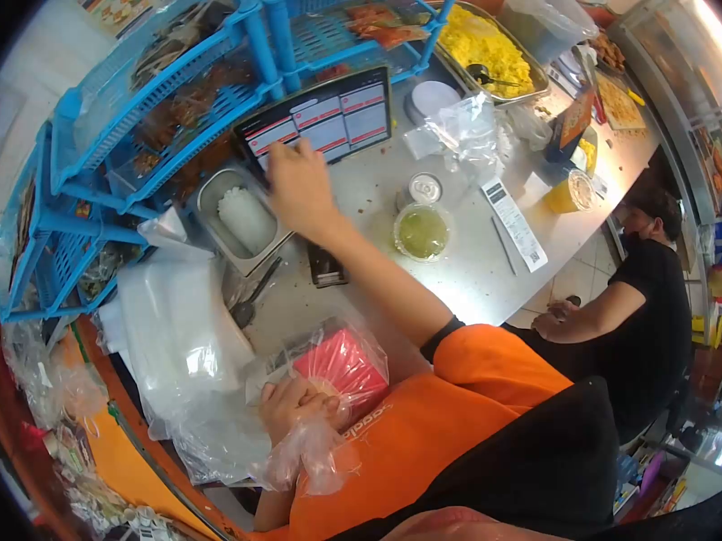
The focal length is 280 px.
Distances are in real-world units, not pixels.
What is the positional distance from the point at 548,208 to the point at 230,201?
640 mm

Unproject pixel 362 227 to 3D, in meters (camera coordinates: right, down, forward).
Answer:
(0.002, -0.077, 0.492)

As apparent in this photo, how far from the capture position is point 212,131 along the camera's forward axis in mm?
308

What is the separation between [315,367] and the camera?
12.76 inches

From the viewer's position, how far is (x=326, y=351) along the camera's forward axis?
337 mm

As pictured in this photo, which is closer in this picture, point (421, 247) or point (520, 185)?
point (421, 247)

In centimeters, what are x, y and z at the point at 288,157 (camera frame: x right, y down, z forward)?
(-9.0, -13.8, 31.2)

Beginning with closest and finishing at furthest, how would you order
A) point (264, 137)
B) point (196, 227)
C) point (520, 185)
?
point (264, 137)
point (196, 227)
point (520, 185)

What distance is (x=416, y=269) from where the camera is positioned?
1.603ft

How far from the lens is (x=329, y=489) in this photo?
0.582 ft

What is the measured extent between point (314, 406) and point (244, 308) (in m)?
0.256

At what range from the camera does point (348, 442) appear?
0.924ft

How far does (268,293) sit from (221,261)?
106mm

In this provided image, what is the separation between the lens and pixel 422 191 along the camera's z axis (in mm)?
402

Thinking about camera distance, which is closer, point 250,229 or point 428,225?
point 428,225

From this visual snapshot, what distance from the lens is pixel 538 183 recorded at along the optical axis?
1.639 feet

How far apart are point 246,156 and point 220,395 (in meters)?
0.418

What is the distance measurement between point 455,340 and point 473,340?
2.4cm

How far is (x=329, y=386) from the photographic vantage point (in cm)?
31.8

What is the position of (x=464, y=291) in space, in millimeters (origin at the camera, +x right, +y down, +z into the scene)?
(191, 38, 489)

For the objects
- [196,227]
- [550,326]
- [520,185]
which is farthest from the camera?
[550,326]

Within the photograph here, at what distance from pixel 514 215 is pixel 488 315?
0.212m
